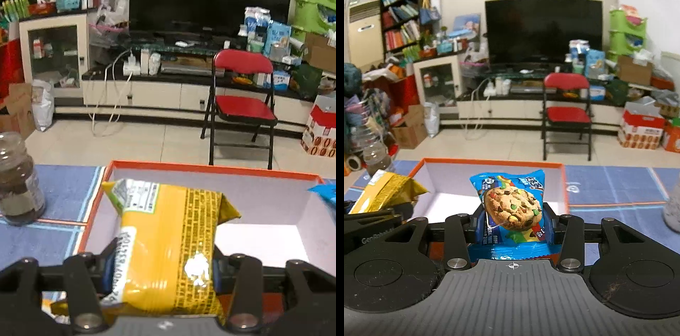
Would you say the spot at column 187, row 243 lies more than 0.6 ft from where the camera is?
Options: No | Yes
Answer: No
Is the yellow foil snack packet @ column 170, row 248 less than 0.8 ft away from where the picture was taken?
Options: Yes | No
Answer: Yes
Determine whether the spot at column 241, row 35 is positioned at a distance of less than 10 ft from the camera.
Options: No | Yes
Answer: Yes
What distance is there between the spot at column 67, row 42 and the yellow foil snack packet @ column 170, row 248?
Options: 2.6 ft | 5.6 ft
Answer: 5.6 ft
